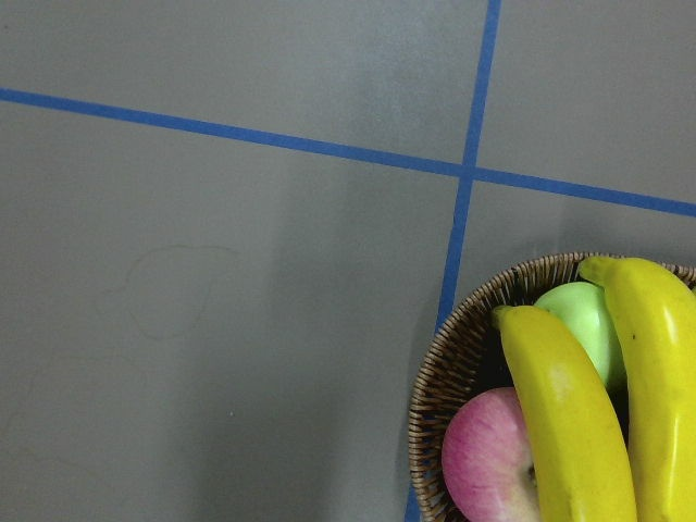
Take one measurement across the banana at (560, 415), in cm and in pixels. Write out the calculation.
Physical span ≈ 4.1 cm
Opposite edges: (526, 424), (611, 403)
Span in the image = √((611 − 526)² + (424 − 403)²) = 88 px
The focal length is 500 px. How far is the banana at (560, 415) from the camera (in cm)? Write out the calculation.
Distance = focal length × physical span ÷ span in the image = 500 × 4.1 ÷ 88 = 23.3 cm
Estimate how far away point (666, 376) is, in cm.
23.2
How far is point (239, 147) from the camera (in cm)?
38.1
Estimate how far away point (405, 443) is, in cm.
34.4
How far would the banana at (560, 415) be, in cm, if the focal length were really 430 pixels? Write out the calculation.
Distance = focal length × physical span ÷ span in the image = 430 × 4.1 ÷ 88 = 20.0 cm
